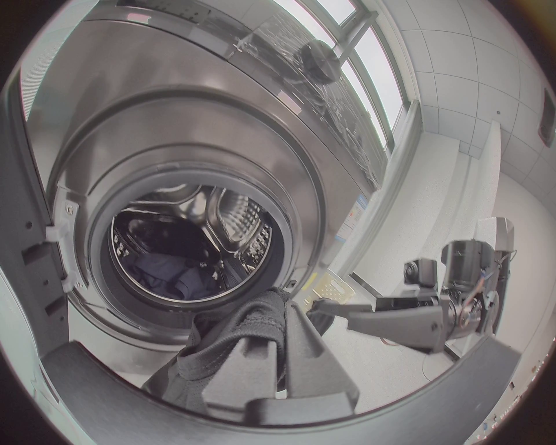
From this vantage point, how far off is the blue clothes? Not visible? Then just say "none".
Answer:
12.3 inches.
